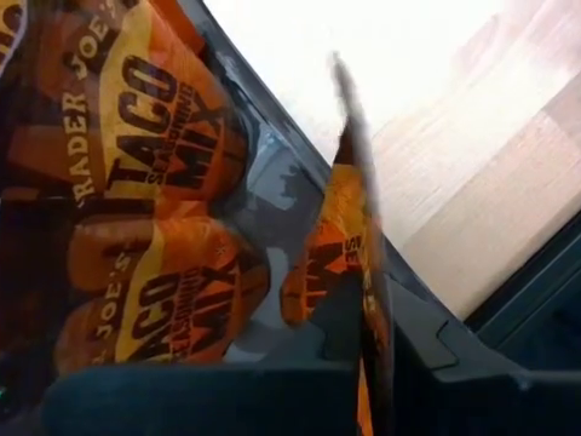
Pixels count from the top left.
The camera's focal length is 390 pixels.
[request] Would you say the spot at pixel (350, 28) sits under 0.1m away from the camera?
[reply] No.
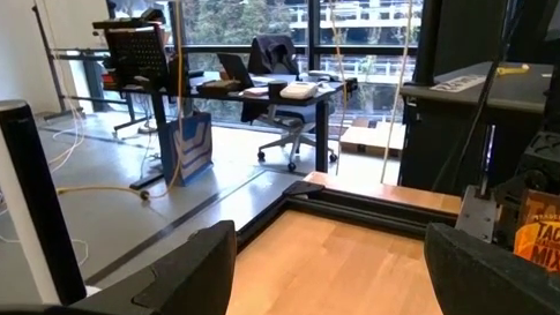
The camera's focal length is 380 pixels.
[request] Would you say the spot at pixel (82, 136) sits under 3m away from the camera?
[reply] No.
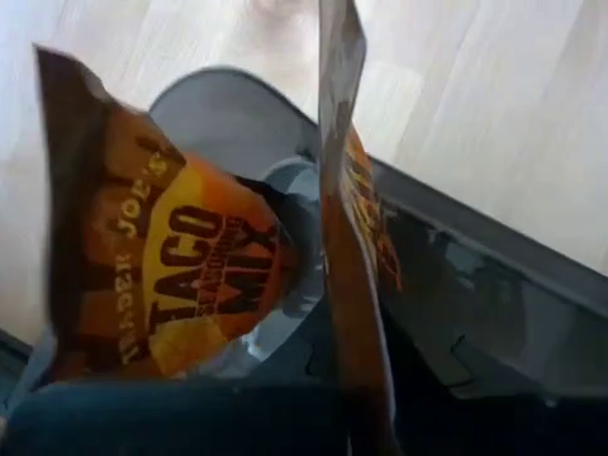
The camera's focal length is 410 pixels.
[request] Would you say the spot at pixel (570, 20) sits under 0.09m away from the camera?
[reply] No.
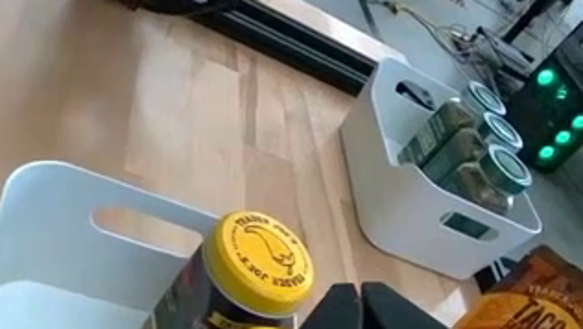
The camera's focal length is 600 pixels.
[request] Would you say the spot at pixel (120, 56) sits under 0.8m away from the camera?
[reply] Yes.
